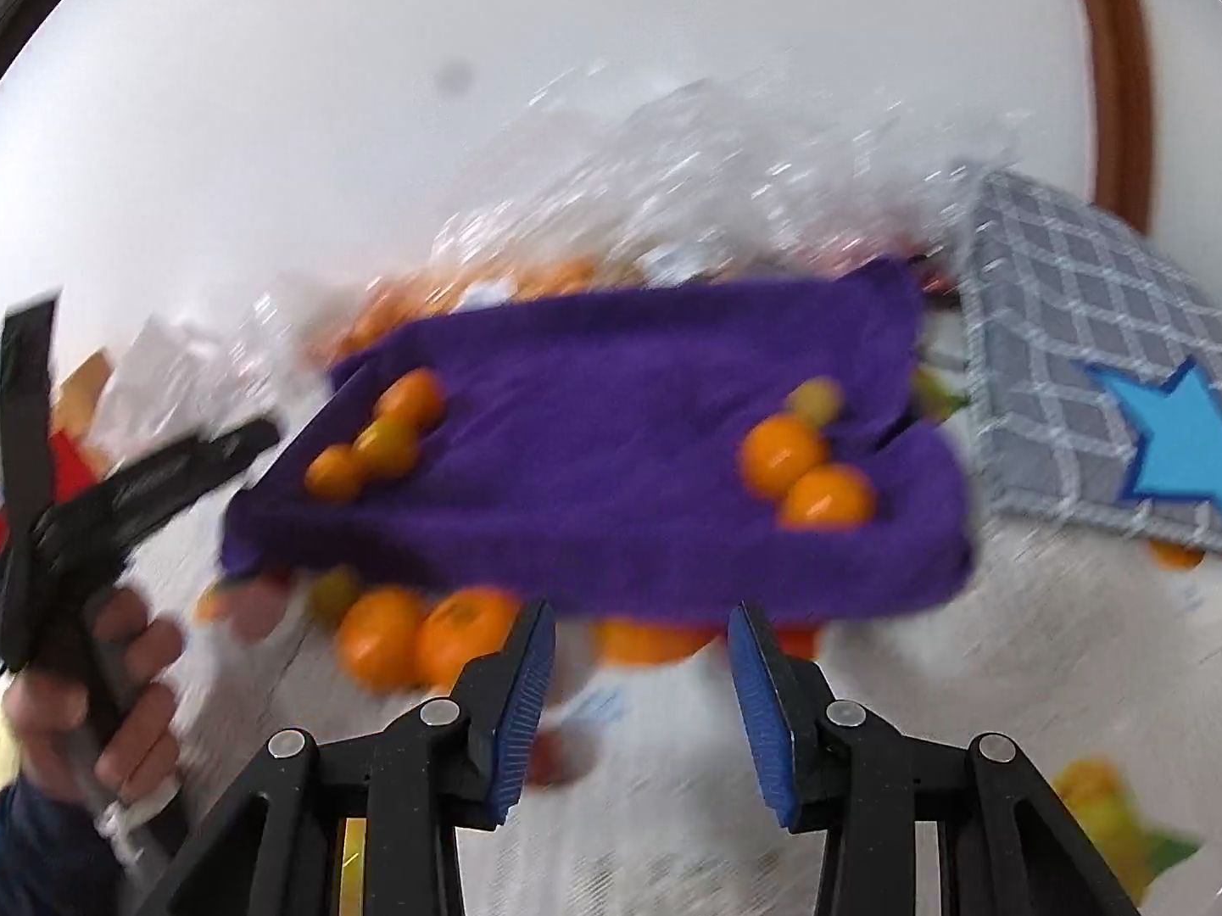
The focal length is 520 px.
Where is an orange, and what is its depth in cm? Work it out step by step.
Pixel: (782, 449)
Edge pixels: (743, 482), (811, 426)
Size in pixels = √((811 − 743)² + (482 − 426)²) = 88 px
Real size ≈ 3.5 cm
Distance = focal length × real size / size in pixels = 520 × 3.5 / 88 = 20.7 cm
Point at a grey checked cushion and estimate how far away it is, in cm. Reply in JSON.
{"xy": [1060, 287], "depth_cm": 23.4}
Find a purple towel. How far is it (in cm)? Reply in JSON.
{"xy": [575, 475], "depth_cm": 24.6}
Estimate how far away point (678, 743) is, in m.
0.149
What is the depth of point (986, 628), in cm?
15.0
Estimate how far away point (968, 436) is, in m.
0.222
